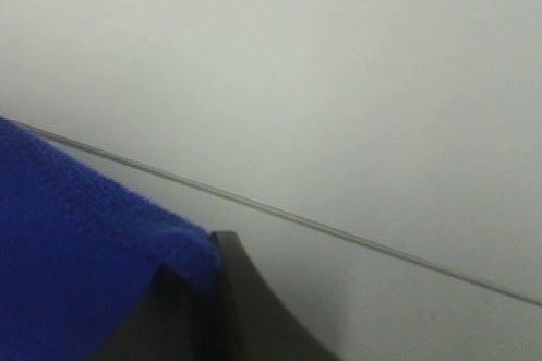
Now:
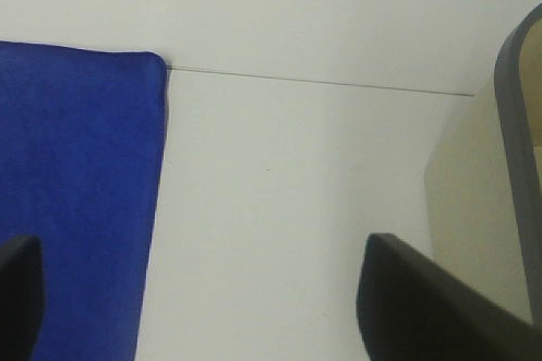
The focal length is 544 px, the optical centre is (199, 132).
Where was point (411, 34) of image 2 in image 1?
out of view
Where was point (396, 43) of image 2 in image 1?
out of view
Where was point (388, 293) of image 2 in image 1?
on the gripper
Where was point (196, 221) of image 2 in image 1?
out of view
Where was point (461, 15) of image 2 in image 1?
out of view
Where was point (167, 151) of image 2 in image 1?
out of view
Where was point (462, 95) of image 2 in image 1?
out of view
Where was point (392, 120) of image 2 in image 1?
out of view
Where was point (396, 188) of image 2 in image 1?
out of view
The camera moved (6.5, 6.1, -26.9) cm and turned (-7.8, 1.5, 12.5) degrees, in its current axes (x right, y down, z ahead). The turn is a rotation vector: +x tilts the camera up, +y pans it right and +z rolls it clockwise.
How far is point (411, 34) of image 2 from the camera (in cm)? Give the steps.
Match in image 1: out of view, so can't triangulate
Estimated depth ≈ 47.6 cm
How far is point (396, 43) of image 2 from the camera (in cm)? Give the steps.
Match in image 1: out of view, so can't triangulate
Estimated depth ≈ 47.6 cm
